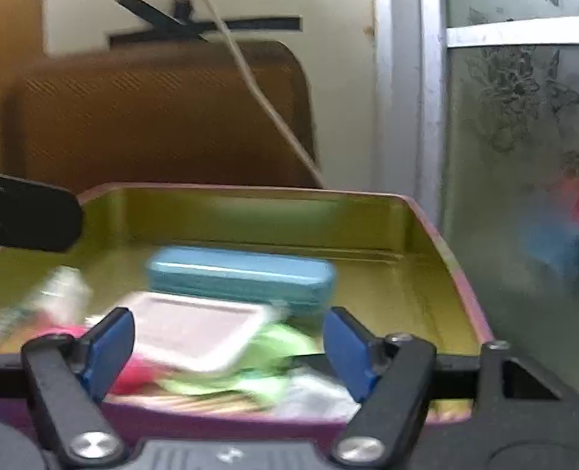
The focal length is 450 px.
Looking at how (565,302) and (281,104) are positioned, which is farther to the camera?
(281,104)

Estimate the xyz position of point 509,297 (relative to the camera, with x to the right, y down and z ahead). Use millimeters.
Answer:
(233, 67, 428)

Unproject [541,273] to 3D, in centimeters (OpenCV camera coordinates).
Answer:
(24.4, 3.9, 38.0)

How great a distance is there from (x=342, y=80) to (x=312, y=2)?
104mm

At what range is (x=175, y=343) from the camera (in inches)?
8.37

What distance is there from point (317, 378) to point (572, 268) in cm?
27.7

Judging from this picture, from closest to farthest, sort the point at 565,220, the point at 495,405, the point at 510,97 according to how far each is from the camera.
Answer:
the point at 495,405, the point at 565,220, the point at 510,97

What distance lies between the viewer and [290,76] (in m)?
0.486

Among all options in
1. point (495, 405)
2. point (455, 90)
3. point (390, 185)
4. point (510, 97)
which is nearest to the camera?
point (495, 405)

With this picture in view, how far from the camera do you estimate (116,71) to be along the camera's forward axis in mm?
430

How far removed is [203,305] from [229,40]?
0.330 m

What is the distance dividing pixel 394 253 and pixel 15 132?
0.421 metres

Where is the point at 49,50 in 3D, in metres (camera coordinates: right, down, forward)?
(-0.267, -0.210, 0.424)

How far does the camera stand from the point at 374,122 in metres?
0.561

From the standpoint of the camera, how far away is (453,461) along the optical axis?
5.4 cm

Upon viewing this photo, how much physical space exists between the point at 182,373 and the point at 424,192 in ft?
1.408

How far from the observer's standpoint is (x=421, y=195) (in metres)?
0.550

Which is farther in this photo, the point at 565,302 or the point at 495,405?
the point at 565,302

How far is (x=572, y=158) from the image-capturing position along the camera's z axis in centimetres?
32.8

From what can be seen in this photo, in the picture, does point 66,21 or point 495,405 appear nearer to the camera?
point 495,405

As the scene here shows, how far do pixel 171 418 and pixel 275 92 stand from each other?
0.417m

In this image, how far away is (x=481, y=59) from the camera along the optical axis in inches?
16.69

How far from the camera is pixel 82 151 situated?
0.439 m
